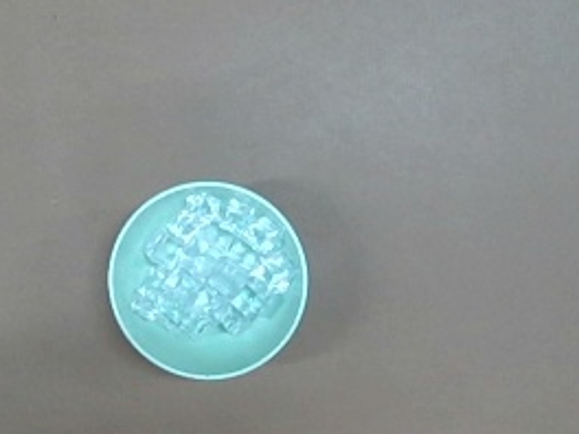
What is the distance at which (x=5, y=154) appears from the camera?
2.030 feet

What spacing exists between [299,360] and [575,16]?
0.32 meters

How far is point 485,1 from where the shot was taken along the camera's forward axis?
0.62 m

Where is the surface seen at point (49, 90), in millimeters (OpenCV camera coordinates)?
(-173, -89, 617)

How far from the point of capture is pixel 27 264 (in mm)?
622

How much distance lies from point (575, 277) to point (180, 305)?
28.9cm

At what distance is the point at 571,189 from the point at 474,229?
7.5 cm

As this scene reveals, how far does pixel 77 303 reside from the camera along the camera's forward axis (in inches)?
24.52

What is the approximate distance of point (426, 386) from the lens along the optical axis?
62.8 cm

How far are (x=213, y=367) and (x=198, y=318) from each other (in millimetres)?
37

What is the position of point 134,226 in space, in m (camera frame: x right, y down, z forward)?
(-0.107, 0.008, 0.588)

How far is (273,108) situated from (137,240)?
135mm

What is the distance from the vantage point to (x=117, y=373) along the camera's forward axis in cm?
62.5

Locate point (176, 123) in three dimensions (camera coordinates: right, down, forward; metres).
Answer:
(-0.082, -0.066, 0.619)

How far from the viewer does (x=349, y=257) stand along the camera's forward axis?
2.045ft

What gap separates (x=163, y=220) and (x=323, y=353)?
0.15 metres

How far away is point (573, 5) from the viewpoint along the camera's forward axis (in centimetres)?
61.8

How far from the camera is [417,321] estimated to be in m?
0.62
